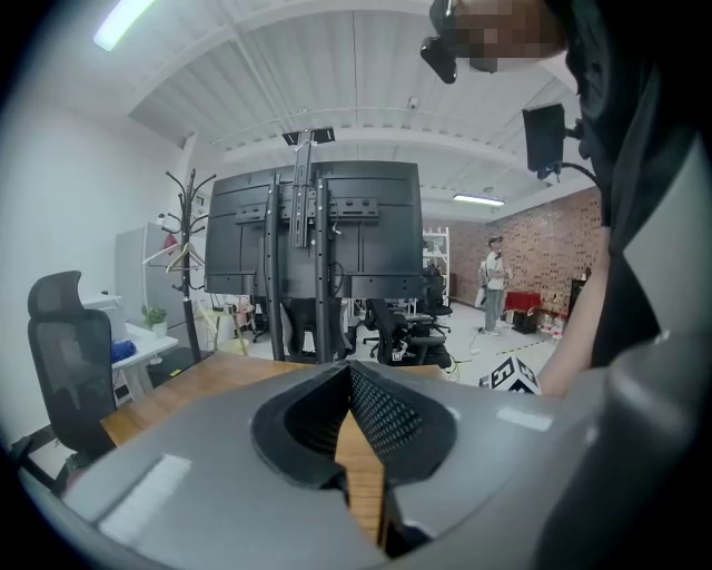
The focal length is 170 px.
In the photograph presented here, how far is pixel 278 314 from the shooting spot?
641 mm

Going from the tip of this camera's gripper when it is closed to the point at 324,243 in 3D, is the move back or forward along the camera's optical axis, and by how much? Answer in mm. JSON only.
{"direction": "forward", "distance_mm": 497}

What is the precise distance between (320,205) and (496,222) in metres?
4.647

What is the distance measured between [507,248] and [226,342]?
5476 mm

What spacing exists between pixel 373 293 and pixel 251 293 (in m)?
0.565

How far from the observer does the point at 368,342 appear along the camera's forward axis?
254.4 centimetres

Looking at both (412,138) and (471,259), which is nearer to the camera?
(412,138)

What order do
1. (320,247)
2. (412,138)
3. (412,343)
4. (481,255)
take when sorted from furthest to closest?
(481,255) → (412,138) → (412,343) → (320,247)

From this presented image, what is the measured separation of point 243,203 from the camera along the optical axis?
28.74 inches

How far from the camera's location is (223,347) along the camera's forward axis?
65.68 inches

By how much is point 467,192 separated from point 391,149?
6.583 ft

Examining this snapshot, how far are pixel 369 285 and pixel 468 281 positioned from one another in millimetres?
4203

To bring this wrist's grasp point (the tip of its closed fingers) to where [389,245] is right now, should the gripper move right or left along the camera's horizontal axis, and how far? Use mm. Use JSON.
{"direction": "right", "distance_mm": 148}

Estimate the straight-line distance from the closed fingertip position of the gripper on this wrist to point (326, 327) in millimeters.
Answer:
550

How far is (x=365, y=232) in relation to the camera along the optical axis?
722 millimetres

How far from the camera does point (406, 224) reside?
2.334ft

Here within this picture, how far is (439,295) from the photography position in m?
2.523

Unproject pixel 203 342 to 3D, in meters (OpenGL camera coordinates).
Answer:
(-1.742, -0.685, -1.487)

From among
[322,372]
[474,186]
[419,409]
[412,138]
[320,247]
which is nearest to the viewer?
[419,409]

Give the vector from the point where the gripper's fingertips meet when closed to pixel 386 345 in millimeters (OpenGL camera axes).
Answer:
(243, -438, -1145)

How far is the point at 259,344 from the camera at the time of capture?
7.462ft

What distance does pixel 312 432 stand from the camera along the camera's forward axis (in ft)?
0.222

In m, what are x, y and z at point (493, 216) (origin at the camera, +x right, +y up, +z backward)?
(3.381, 1.620, -3.250)

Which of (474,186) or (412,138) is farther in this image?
(474,186)

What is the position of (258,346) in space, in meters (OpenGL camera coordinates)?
(-1.411, -0.943, -2.197)

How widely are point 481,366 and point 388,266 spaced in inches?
71.63

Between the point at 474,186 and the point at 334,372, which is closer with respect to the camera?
the point at 334,372
